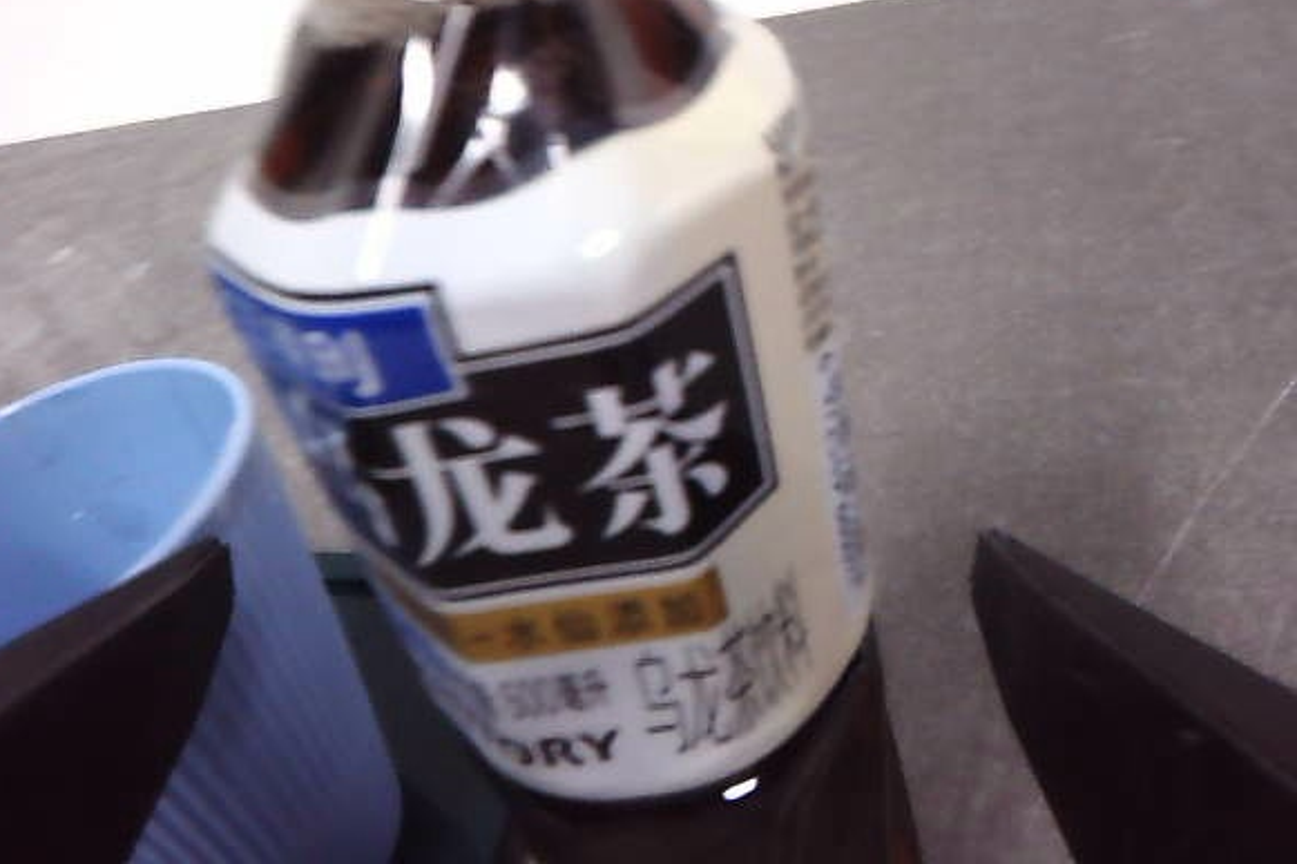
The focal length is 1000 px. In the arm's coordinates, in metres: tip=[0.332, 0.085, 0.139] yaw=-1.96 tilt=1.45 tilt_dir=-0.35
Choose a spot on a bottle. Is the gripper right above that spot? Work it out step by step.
Bottle: pixel (559, 398)
Going straight down, the gripper lands at: (608, 566)
Error right in the image ~ 0.007 m (as if seen from straight overhead; perspective puts the point's pixel left of the landing spot)
Error up in the image ~ -0.023 m (as if seen from straight overhead; perspective puts the point's pixel above the landing spot)
Image right, in the arm's axes = (cos(yaw), sin(yaw)) = (cos(-1.96), sin(-1.96)) = (-0.379, -0.925)
Image up, in the arm's axes = (-sin(yaw), cos(yaw)) = (0.925, -0.379)
Move = error right * image right + error up * image up = 0.007 * (-0.379, -0.925) + (-0.023) * (0.925, -0.379) = (-0.024, 0.002) m
New position = tip + move = (0.332, 0.085) + (-0.024, 0.002) = (0.308, 0.087) m
Distance to move = sqrt((-0.024)**2 + 0.002**2) = 0.024 m
Lined up (within 0.02 m)? 0.024 >= 0.02, so no
